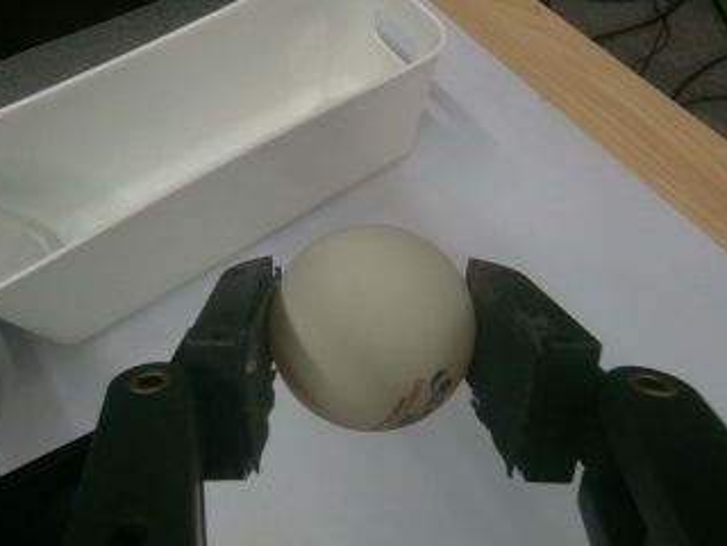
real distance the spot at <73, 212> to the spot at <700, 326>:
39.3 centimeters.
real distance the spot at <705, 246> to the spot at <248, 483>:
31.0 centimeters.
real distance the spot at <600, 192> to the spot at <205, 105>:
26.6 centimeters.
